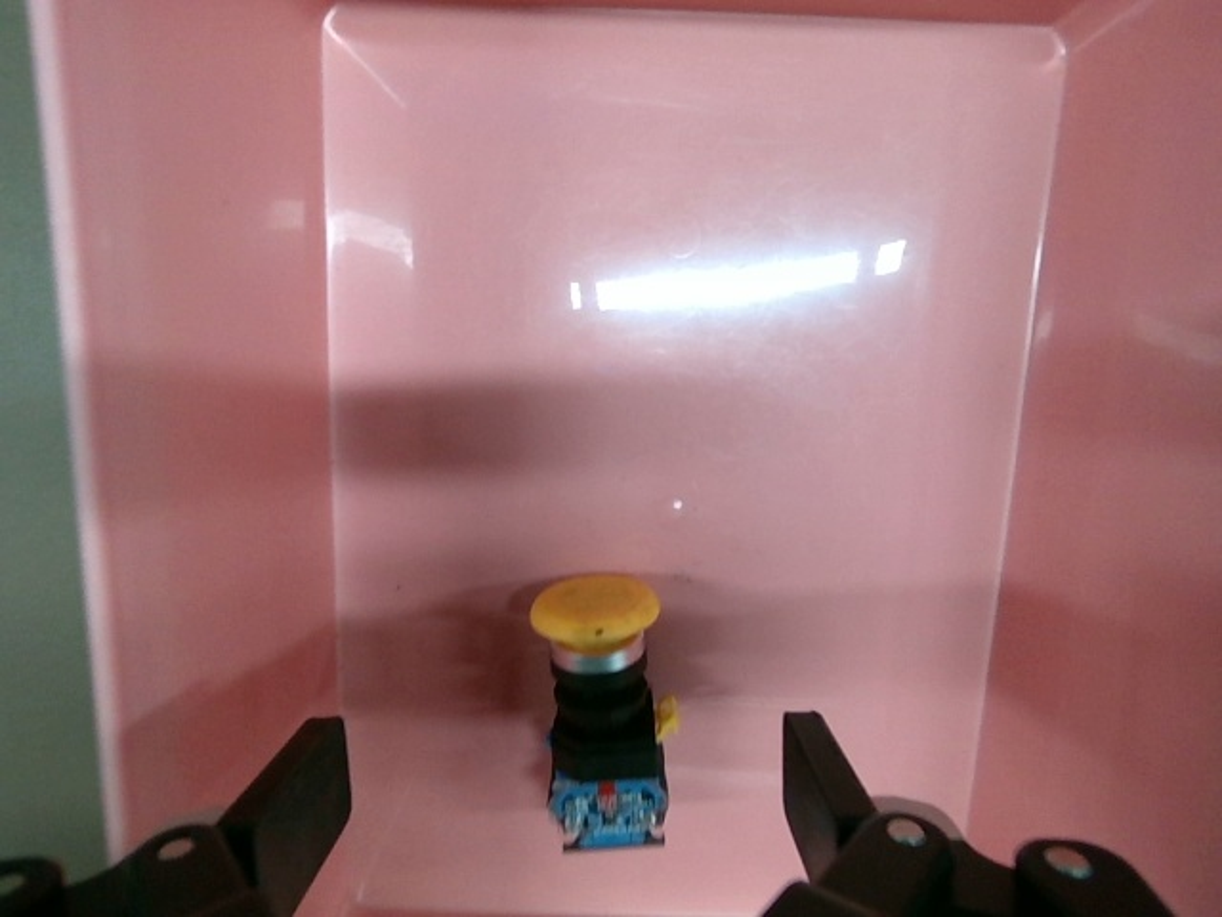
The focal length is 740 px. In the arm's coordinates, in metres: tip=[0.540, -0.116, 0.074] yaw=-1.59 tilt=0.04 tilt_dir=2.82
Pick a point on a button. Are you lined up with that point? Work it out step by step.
Button: pixel (602, 726)
Going straight down, the gripper lands at: (577, 646)
Offset right in the picture ≈ 0.007 m
Offset up in the picture ≈ -0.028 m
Picture right, in the arm's axes = (cos(yaw), sin(yaw)) = (cos(-1.59), sin(-1.59)) = (-0.019, -1.000)
Picture up, in the arm's axes = (-sin(yaw), cos(yaw)) = (1.000, -0.019)
Move = offset right · picture right + offset up · picture up = 0.007 · (-0.019, -1.000) + (-0.028) · (1.000, -0.019) = (-0.028, -0.006) m
Target = tip + move = (0.540, -0.116) + (-0.028, -0.006) = (0.512, -0.122) m
Distance to move = √((-0.028)² + (-0.006)²) = 0.029 m
Lined up (within 0.02 m)? 0.029 ≥ 0.02, so no
